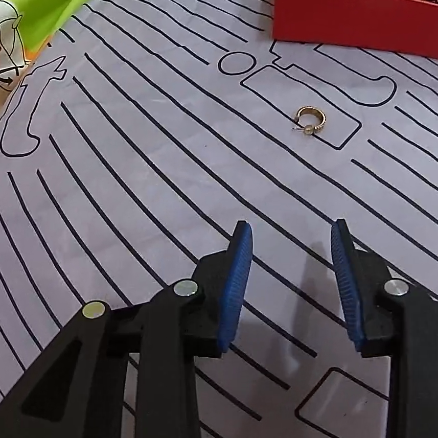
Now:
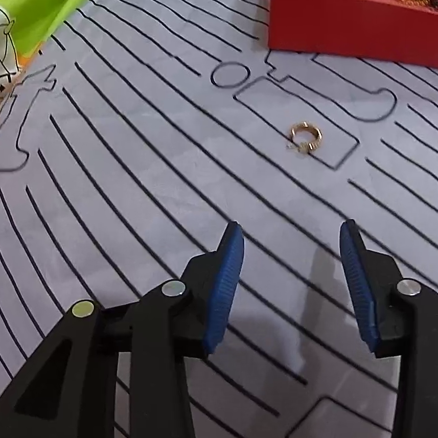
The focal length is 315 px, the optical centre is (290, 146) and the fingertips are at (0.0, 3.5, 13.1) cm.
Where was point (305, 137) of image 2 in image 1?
[310, 120]
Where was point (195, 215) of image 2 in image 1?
[206, 193]
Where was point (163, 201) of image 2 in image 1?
[175, 180]
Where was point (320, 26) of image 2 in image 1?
[323, 18]
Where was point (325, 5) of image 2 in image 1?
out of view
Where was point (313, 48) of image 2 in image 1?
[316, 38]
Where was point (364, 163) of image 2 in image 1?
[366, 145]
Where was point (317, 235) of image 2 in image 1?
[323, 211]
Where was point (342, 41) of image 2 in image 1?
[344, 32]
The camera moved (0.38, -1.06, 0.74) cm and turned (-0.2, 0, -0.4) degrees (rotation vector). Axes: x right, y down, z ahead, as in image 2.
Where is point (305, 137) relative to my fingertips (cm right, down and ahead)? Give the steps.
Same point in image 1: (310, 120)
Lens distortion: small
Without the rotation = (310, 120) rotated by (0.2, 0, 0.4) degrees = (310, 119)
Disparity in y = 119 − 137 = -18 px
Pixels from centre = 119 − 146 = -27 px
Depth = (focal length × move down − pixels from centre × move ahead) / disparity = (315 × (-1.06) − (-27) × 0.74) / (-18) = (-333.9 − (-19.98)) / (-18) = -313.92 / (-18) = 17.4 cm
Right of the camera = (x − centre x) × depth / focal length = (305 − 290) × 17.4 / 315 = 0.8 cm
Down from the camera = (y − centre y) × depth / focal length = (137 − 146) × 17.4 / 315 = -0.5 cm
Offset = (right, down, depth) − fingertips = (0.8, -0.5, 17.4) − (0.0, 3.5, 13.1) = (0.8, -4.0, 4.3) cm
Would the fingertips close on that exact spot? no
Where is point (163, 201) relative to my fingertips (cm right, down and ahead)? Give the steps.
Same point in image 1: (175, 180)
Lens distortion: too large to triangulate
Estimated depth ≈ 14.4 cm
Right of the camera ≈ -6.2 cm
Down from the camera ≈ 2.7 cm
Offset = (right, down, depth) − fingertips = (-6.2, 2.7, 14.4) − (0.0, 3.5, 13.1) = (-6.2, -0.8, 1.3) cm
Would the fingertips close on that exact spot? no
